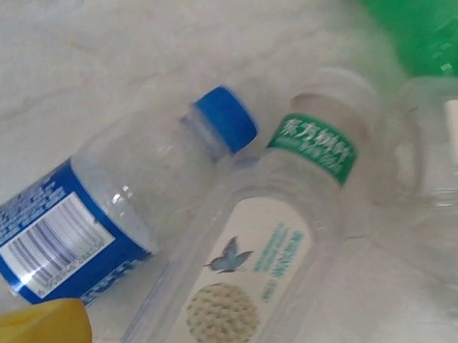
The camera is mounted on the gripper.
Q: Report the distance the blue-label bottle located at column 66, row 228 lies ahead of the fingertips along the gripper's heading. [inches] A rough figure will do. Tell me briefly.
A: About 2 inches along the axis.
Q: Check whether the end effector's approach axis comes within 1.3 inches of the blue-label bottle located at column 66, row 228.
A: no
